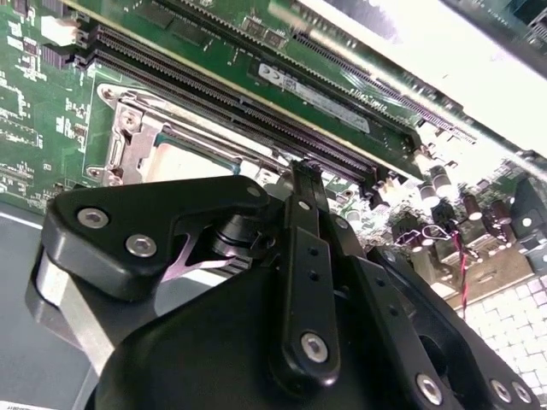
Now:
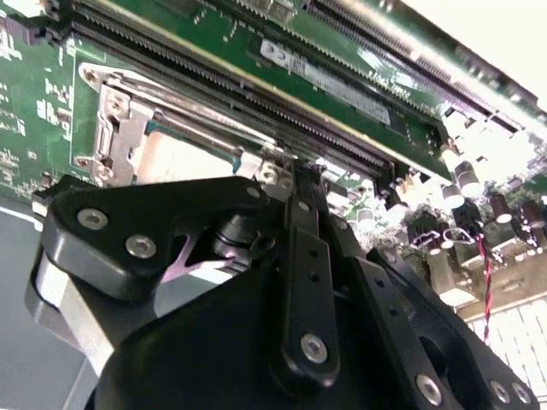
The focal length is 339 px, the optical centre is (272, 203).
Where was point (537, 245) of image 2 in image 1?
[506, 240]
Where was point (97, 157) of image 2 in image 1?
[108, 167]
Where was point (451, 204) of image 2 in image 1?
[429, 204]
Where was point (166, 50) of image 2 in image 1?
[175, 72]
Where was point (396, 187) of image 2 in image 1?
[378, 189]
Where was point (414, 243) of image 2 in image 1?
[397, 241]
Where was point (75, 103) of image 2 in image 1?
[91, 119]
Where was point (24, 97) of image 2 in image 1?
[45, 114]
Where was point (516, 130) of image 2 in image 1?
[476, 138]
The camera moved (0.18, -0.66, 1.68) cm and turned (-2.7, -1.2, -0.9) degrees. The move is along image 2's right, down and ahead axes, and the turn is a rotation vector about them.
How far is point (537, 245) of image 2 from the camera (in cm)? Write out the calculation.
Same point in image 1: (506, 240)
Lens distortion: small
With the camera's turn undone = (506, 240) rotated by (2.7, 1.2, 0.9) degrees = (515, 228)
Shift in x = 515 - 537 = -22 px
Pixels from centre = 515 - 272 = 243 px
Depth = (focal length × move right - pixels from centre × move ahead) / shift = (339 × 0.18 - 243 × 1.68) / (-22) = (61.02 - 408.24) / (-22) = -347.22 / (-22) = 15.8 cm
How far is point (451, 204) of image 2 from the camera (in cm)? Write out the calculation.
Same point in image 1: (429, 204)
Lens distortion: small
With the camera's turn undone = (429, 204) rotated by (2.7, 1.2, 0.9) degrees = (438, 190)
Shift in y = 190 - 204 = -14 px
Pixels from centre = 190 - 203 = -13 px
Depth = (focal length × move down - pixels from centre × move ahead) / shift = (339 × (-0.66) - (-13) × 1.68) / (-14) = (-223.74 - (-21.84)) / (-14) = -201.9 / (-14) = 14.4 cm
